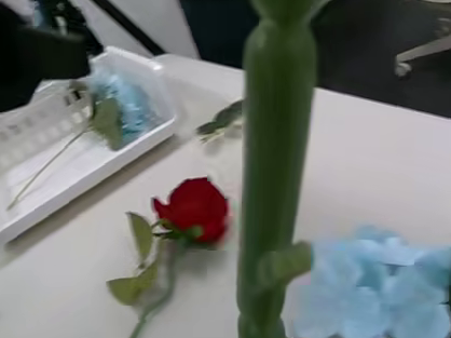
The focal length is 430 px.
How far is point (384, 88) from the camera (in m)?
2.021
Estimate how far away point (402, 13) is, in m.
2.621
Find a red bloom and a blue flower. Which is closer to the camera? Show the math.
Red bloom: at (202, 203), depth ≈ 45.6 cm
Blue flower: at (372, 287), depth ≈ 25.3 cm
Depths: 25.3 < 45.6
Closer: blue flower
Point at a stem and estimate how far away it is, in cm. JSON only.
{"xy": [67, 143], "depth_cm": 80.6}
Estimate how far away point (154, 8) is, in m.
2.385
